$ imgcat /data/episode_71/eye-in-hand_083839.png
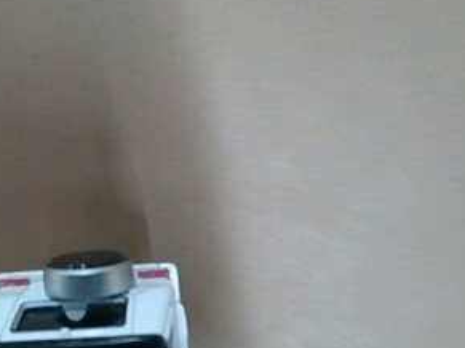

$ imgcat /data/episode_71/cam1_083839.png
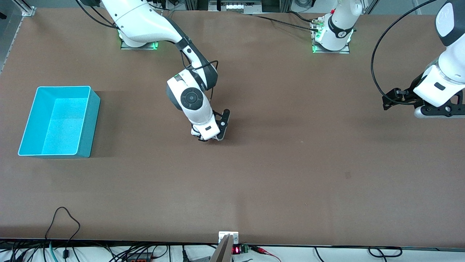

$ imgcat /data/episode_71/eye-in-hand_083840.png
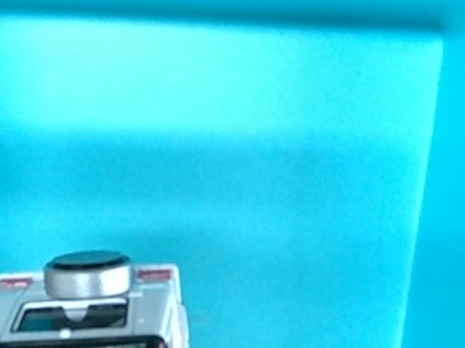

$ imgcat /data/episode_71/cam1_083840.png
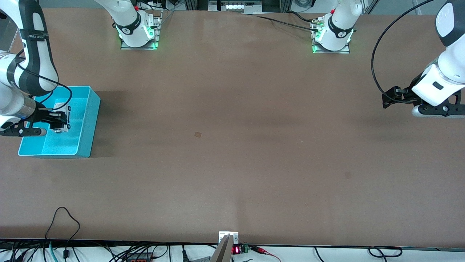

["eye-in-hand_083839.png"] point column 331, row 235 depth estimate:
20 cm
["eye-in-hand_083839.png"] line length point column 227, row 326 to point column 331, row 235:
4 cm
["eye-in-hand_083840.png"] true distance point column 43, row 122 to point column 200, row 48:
8 cm
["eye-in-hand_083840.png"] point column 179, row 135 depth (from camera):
29 cm
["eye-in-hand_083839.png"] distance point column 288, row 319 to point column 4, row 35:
13 cm
